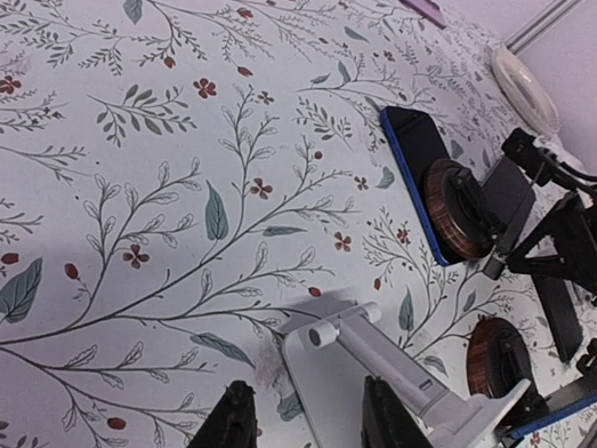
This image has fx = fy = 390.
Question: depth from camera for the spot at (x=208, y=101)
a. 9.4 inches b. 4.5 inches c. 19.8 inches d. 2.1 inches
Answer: a

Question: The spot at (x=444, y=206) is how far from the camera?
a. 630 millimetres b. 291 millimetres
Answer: b

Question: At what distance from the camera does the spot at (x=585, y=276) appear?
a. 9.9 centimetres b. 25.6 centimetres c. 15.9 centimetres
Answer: b

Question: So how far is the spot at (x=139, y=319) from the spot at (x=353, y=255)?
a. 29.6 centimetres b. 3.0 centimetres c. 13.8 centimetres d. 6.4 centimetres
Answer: c

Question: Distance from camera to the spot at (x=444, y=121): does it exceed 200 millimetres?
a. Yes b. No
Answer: a

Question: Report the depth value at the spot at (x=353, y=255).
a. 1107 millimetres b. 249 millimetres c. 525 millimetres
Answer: b

